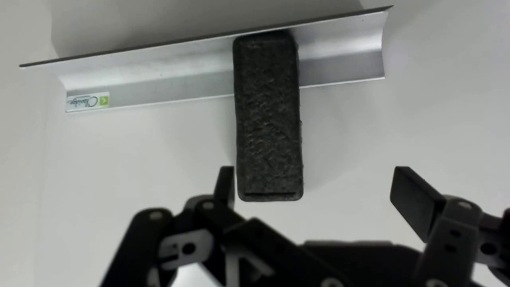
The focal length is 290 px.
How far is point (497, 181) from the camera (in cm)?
21.8
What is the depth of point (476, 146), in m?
0.223
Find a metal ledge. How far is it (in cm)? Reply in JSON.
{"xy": [159, 80], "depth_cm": 28.5}
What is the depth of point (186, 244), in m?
0.114
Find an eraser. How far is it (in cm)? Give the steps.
Location: (269, 120)
Edges: (264, 32), (271, 201)
Apparent size = sqrt((271 - 264)^2 + (201 - 32)^2) = 169 px
Physical size ≈ 12.7 cm
Depth = focal length * physical size / apparent size = 290 * 12.7 / 169 = 21.8 cm
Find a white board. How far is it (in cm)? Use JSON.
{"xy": [159, 159], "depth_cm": 28.3}
